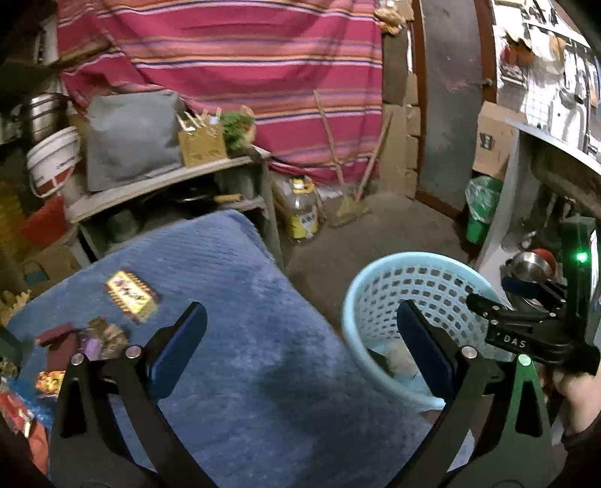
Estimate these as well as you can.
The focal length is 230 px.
closer to viewer pixel (274,134) vs pixel (247,324): pixel (247,324)
Euclidean distance pixel (274,134) to pixel (398,235) (meters): 0.899
foreground pick, pixel (155,270) vs pixel (206,122): pixel (155,270)
deeper object, pixel (329,341) vs pixel (417,267): pixel (417,267)
measured distance pixel (206,122) to pixel (247,324) (meters): 0.736
pixel (398,235) depth (from camera) (meters): 1.264
point-to-point distance pixel (155,270)–pixel (417,267) (meters): 0.447
